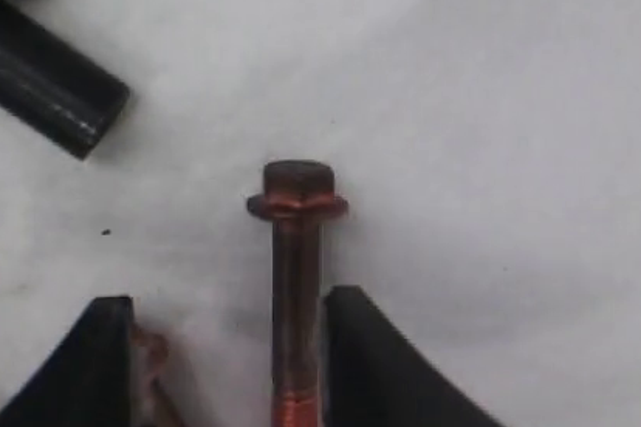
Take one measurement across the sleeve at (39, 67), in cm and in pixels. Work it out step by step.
Real size ≈ 1.7 cm
Edge pixels: (10, 111), (60, 37)
Size in pixels = √((60 - 10)² + (111 - 37)²) = 89 px
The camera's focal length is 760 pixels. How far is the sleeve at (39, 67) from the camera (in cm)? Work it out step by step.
Depth = focal length × real size / size in pixels = 760 × 1.7 / 89 = 14.5 cm
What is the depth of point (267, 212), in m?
0.148
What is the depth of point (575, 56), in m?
0.153
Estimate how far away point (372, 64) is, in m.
0.151
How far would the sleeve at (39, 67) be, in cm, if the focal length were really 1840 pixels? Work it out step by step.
Depth = focal length × real size / size in pixels = 1840 × 1.7 / 89 = 35.1 cm
